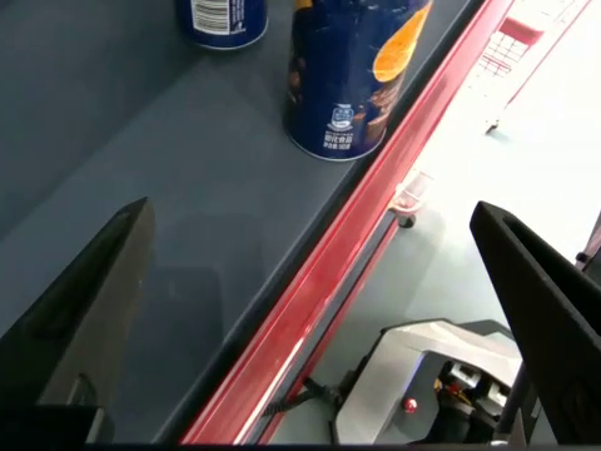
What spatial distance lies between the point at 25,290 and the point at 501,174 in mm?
1534

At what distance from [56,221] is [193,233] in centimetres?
7.9

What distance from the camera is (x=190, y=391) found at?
190mm

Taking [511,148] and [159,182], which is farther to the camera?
[511,148]

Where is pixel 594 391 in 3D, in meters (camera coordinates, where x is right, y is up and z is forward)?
(0.056, -0.032, 0.079)

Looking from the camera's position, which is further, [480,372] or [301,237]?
[480,372]

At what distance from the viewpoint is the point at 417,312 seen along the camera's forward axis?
3.897 ft

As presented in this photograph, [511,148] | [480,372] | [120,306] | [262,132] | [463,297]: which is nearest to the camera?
[120,306]

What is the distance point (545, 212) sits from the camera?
141.6 centimetres

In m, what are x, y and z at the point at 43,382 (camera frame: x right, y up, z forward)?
(-0.043, -0.026, 0.065)

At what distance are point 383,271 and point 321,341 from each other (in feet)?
0.99

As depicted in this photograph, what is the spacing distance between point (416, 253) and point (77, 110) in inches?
44.65

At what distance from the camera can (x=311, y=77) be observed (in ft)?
0.70

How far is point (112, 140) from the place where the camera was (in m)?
0.26

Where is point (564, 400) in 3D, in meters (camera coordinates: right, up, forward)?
(0.055, -0.037, 0.087)

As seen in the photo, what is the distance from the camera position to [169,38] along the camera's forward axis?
299 mm

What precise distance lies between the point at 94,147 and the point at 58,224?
56 mm

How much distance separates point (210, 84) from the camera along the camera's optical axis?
0.921ft

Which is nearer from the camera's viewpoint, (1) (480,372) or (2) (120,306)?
(2) (120,306)

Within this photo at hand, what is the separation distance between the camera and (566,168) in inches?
59.69

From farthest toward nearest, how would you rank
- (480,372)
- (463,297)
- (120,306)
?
(463,297) > (480,372) > (120,306)

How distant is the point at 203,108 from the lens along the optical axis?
10.65 inches

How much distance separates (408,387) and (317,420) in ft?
0.80
